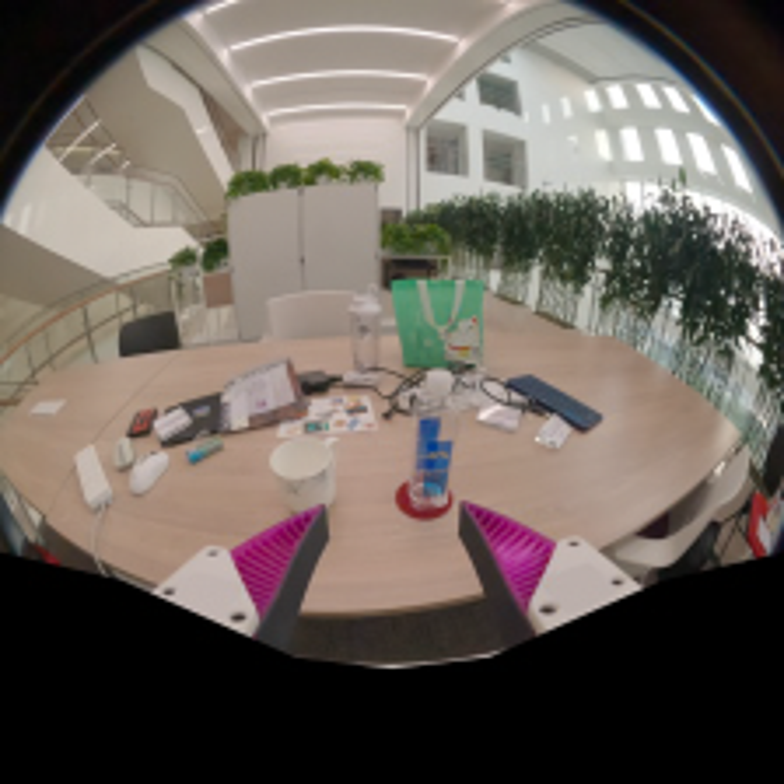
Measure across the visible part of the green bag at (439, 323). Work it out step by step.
Physical size ≈ 23.8 cm
Edge pixels: (397, 323), (481, 323)
Apparent size = 481 - 397 = 84 px
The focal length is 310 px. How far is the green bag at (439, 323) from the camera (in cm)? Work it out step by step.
Distance from the camera = focal length * physical size / apparent size = 310 * 23.8 / 84 = 87.8 cm
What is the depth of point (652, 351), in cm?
184.2
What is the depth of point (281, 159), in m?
5.225
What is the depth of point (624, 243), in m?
1.828
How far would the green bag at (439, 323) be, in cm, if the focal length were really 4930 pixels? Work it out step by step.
Distance from the camera = focal length * physical size / apparent size = 4930 * 23.8 / 84 = 1396.8 cm
